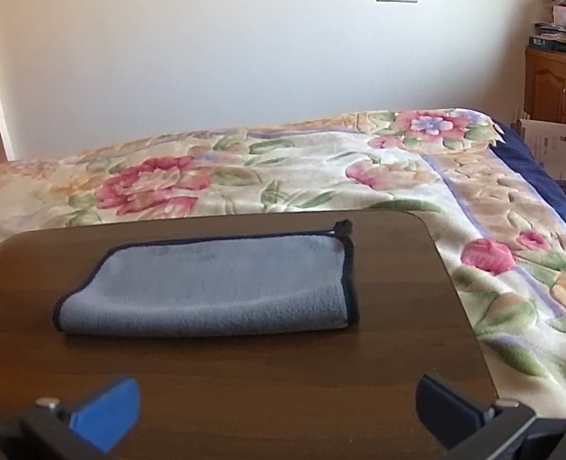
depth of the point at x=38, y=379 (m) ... 0.315
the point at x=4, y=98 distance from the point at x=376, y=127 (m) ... 1.820
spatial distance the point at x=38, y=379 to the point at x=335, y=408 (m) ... 0.260
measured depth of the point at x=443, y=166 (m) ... 0.740
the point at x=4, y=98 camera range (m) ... 1.697
